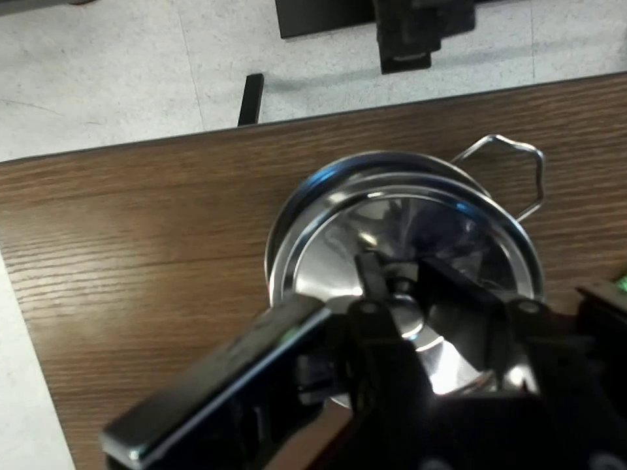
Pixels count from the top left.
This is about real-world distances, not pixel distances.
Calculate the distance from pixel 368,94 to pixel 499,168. 26.9 inches
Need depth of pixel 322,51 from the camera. 33.2 inches
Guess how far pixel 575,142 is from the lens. 7.4 inches
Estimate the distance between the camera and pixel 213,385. 3.8 inches
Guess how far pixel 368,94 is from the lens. 33.2 inches
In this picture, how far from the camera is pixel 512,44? 30.0 inches
